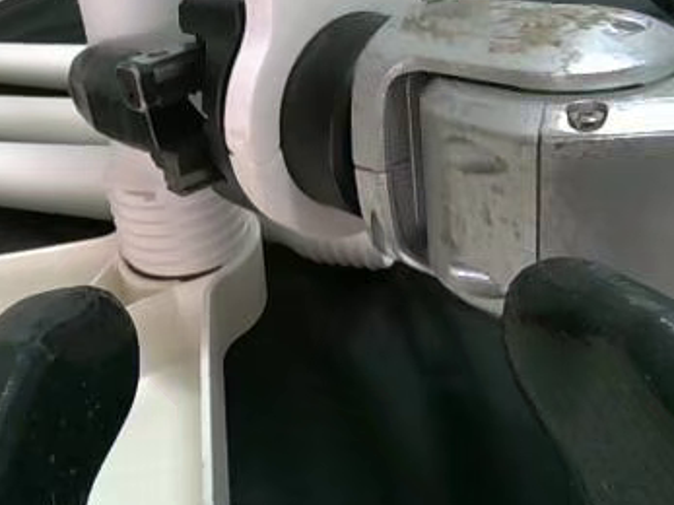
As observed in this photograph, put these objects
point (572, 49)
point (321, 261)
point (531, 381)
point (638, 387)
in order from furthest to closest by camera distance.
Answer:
point (321, 261), point (572, 49), point (531, 381), point (638, 387)

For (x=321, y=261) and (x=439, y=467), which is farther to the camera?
(x=321, y=261)

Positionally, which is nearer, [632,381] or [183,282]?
[632,381]

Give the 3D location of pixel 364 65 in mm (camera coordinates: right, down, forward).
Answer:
(6, -39, 164)

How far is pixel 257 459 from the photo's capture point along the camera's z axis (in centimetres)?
24.5

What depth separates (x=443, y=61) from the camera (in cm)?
15.1

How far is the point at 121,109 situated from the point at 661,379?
154 mm

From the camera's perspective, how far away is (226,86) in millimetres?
184

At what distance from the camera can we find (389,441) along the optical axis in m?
0.246

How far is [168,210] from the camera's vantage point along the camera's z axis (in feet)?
0.820

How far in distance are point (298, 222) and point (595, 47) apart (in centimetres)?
8.1

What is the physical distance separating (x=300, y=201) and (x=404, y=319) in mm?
108

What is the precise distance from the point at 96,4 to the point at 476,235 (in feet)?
0.398

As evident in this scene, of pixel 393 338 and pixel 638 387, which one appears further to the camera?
pixel 393 338

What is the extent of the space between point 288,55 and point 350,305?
0.139 m

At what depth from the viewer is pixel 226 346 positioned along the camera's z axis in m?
0.283

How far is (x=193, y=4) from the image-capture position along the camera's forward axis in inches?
7.58

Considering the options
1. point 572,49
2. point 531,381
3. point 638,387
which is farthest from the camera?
point 572,49

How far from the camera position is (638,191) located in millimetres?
139

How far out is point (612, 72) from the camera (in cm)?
13.8

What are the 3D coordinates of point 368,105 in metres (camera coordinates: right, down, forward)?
(0.006, -0.030, 0.163)

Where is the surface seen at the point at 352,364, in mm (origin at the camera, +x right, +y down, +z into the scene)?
(5, 39, 275)

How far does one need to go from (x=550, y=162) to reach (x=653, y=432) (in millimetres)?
75
